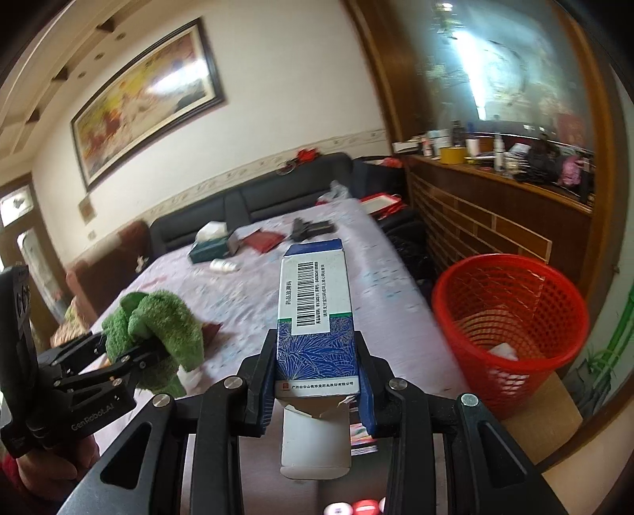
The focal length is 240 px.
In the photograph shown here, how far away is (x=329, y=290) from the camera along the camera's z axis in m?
0.113

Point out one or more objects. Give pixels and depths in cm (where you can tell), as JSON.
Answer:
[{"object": "blue-and-white box", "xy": [315, 301], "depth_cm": 11.1}, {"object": "wooden counter", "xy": [495, 206], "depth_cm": 50.8}, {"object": "red mesh basket", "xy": [511, 317]}, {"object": "framed painting", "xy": [146, 93]}]

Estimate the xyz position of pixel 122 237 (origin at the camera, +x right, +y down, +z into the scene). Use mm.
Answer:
(-1629, -314, 1599)

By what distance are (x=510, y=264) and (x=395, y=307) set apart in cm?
19.2

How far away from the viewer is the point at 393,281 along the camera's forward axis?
1.175 ft

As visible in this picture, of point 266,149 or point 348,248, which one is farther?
point 266,149

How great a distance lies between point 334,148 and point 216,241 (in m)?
1.417

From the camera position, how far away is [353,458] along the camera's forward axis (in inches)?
6.09

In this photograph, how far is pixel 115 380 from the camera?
93 millimetres

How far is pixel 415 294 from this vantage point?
12.73 inches

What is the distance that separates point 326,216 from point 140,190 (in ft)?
6.888

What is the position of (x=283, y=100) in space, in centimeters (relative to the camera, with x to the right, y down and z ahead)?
(-22.2, -131.7, 149.8)

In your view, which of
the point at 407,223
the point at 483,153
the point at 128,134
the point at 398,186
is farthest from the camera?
the point at 128,134

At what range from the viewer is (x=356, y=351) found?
0.308 feet

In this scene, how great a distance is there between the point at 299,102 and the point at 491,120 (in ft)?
4.718

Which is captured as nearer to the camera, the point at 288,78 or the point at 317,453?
the point at 317,453

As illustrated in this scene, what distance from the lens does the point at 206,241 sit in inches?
26.74

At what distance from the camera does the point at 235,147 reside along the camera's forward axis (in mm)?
1677
